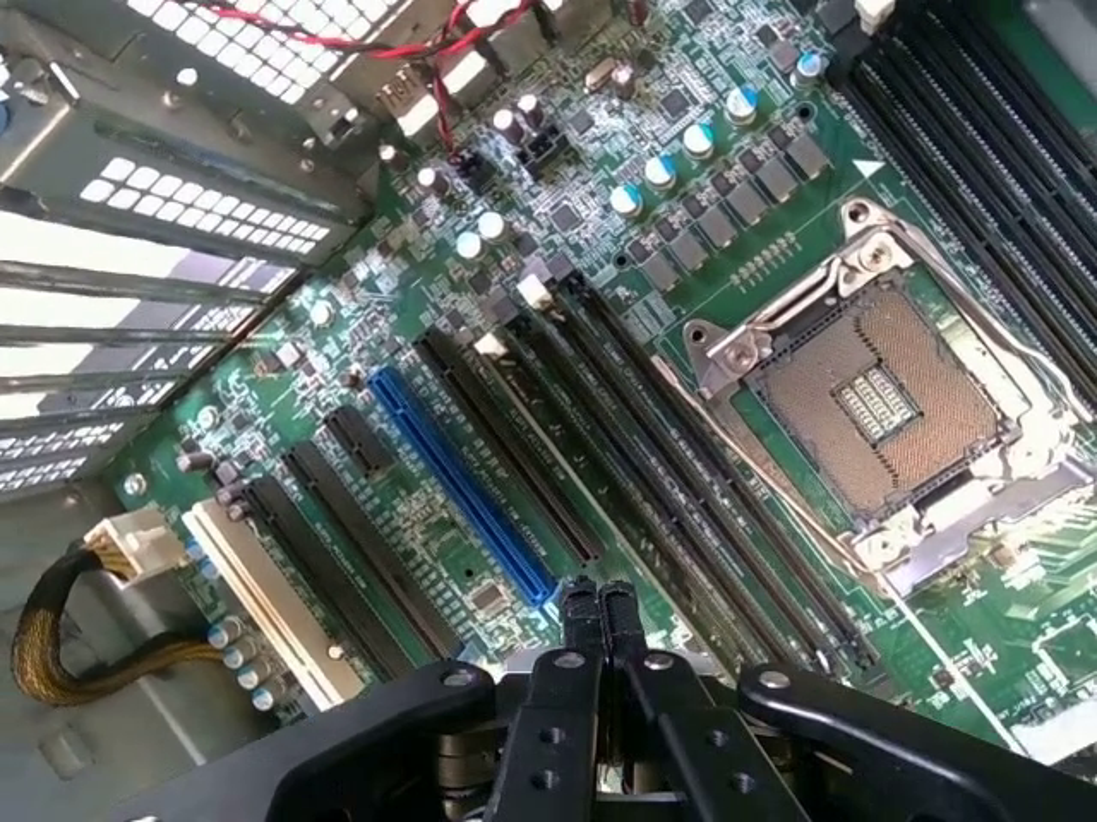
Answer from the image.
the empty processor socket at (876, 403) width (real) - 0.049 metres
the empty processor socket at (876, 403) depth estimate - 0.196 metres
